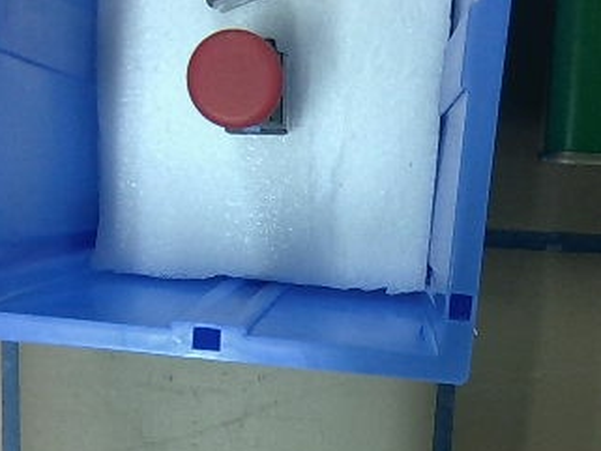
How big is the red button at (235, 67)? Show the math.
Real size ≈ 3.7 cm
Edges: (235, 30), (235, 128)
Size in pixels = 128 − 30 = 98 px
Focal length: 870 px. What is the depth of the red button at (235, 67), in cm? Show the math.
Depth = focal length × real size / size in pixels = 870 × 3.7 / 98 = 32.8 cm
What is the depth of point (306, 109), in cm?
41.8
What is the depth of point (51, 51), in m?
0.371
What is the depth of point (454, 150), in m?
0.354
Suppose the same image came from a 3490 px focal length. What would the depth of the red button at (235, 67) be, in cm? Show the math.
Depth = focal length × real size / size in pixels = 3490 × 3.7 / 98 = 131.8 cm
